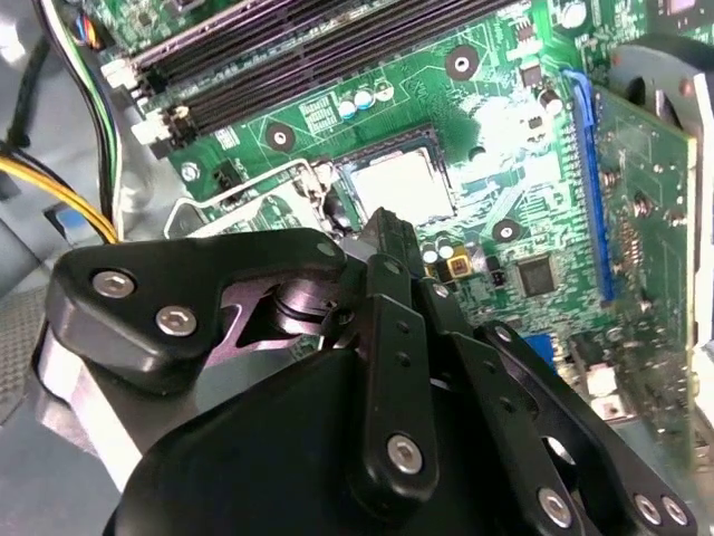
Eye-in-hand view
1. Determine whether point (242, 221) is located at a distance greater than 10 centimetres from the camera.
Yes
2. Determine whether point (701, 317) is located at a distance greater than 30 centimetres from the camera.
No
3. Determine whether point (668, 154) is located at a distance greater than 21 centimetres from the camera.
No
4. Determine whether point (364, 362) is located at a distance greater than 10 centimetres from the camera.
No
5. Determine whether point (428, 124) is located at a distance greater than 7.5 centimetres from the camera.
Yes
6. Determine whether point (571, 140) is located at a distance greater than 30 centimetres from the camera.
No
